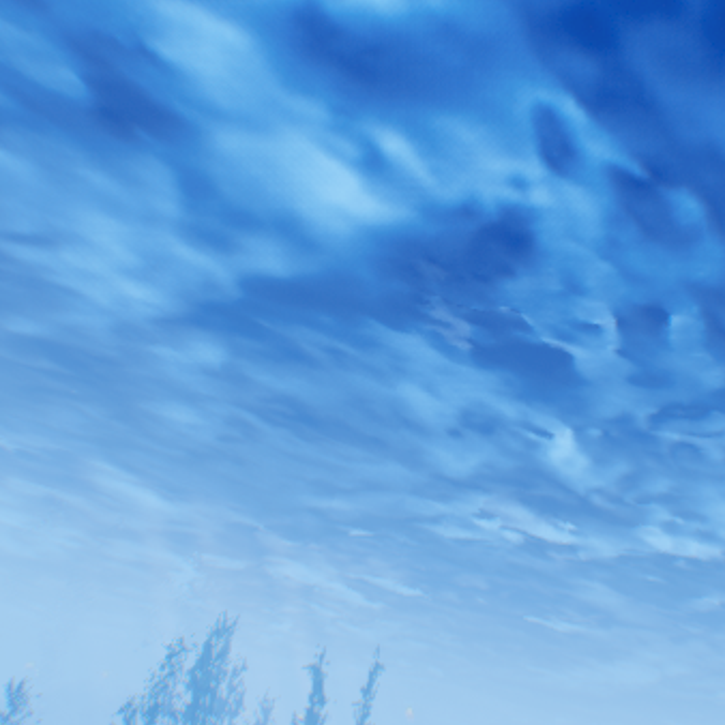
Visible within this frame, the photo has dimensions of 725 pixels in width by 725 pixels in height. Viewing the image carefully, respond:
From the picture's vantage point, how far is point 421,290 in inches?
481

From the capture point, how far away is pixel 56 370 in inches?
744

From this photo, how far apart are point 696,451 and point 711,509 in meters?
3.29

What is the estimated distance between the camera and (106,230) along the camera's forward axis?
1306 cm

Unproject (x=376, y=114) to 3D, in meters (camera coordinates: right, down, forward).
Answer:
(0.23, -3.36, 9.20)

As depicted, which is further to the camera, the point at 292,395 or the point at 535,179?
the point at 292,395

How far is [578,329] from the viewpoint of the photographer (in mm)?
12009

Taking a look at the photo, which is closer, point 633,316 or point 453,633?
point 633,316

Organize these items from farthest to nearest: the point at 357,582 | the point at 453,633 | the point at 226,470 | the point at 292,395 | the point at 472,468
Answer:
the point at 453,633 → the point at 357,582 → the point at 226,470 → the point at 472,468 → the point at 292,395

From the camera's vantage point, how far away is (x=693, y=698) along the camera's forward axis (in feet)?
124

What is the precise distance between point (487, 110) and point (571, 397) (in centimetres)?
724

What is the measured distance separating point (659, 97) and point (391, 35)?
10.9ft

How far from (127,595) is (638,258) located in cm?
4446

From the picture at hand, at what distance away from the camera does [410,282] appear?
12.1 metres

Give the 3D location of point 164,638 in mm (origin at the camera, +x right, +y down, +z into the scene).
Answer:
(-16490, 23407, 61947)

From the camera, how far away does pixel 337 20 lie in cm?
818

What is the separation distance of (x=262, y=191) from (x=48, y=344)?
9179 mm

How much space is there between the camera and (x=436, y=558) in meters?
25.7

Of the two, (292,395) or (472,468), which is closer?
(292,395)

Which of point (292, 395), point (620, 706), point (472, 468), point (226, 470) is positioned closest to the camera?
point (292, 395)

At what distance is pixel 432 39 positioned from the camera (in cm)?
804

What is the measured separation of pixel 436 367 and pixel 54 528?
2702cm

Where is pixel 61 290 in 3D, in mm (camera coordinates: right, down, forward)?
(-6243, -1553, 15324)
